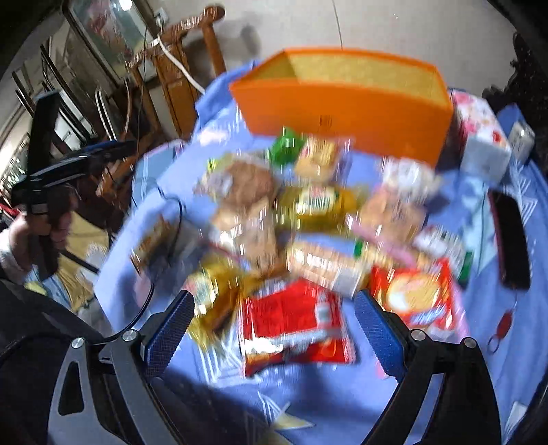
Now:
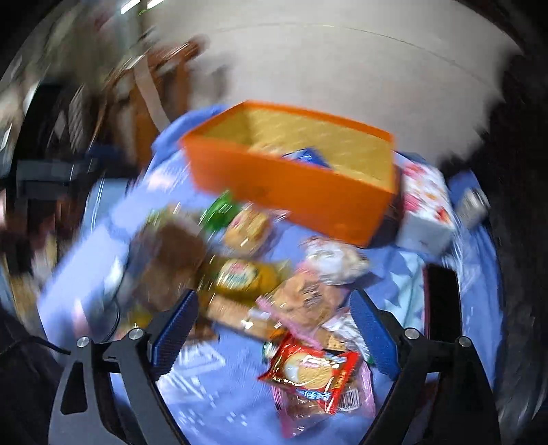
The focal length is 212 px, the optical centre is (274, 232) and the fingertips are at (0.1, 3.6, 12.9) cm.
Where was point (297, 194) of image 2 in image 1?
[361, 119]
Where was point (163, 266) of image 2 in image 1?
[234, 205]
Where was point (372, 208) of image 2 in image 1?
[438, 127]
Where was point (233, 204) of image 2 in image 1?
[296, 138]
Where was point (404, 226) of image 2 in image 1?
[465, 150]
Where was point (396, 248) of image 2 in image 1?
[461, 171]
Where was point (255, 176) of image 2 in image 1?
[314, 107]
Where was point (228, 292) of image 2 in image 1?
[310, 220]
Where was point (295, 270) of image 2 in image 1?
[372, 193]
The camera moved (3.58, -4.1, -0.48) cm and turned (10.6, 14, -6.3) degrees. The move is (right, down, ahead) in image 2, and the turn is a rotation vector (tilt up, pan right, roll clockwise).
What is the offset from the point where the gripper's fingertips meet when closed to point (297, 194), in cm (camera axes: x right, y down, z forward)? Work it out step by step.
In image 1: (361, 119)
Lens distortion: too large to triangulate
Depth ≈ 28.8 cm
Right of the camera ≈ 3.2 cm
Down from the camera ≈ -5.3 cm
From the fingertips = (right, down, depth) − fingertips = (3.2, -5.3, 28.8) − (0.1, 3.6, 12.9) = (3.1, -8.9, 15.9) cm
Between the fingers? no
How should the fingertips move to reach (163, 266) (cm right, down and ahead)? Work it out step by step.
In image 1: (234, 205)
Lens distortion: too large to triangulate
Depth ≈ 25.0 cm
Right of the camera ≈ -14.7 cm
Down from the camera ≈ 4.5 cm
From the fingertips = (right, down, depth) − fingertips = (-14.7, 4.5, 25.0) − (0.1, 3.6, 12.9) = (-14.8, 0.9, 12.1) cm
Between the fingers? no
